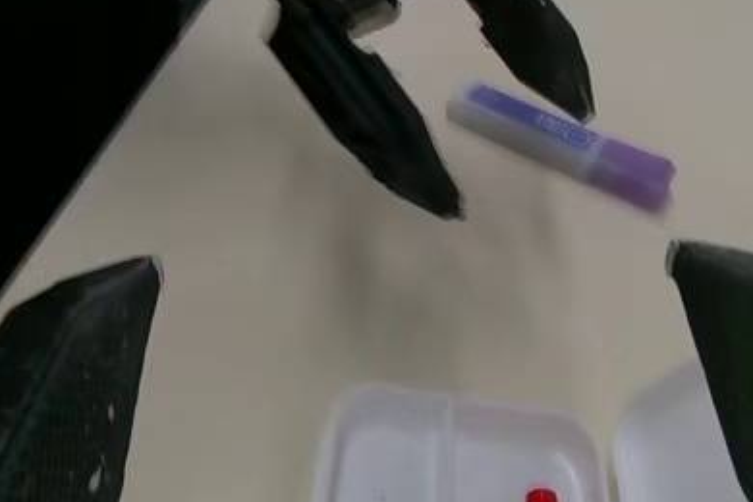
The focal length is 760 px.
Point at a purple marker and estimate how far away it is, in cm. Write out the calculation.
Location: (636, 174)
Edges: (453, 100), (669, 189)
Apparent size = sqrt((669 - 453)^2 + (189 - 100)^2) = 234 px
Actual size ≈ 10.8 cm
Distance from the camera = focal length * actual size / apparent size = 760 * 10.8 / 234 = 35.1 cm
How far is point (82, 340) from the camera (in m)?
0.076
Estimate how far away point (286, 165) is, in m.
0.341
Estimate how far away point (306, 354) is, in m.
0.267
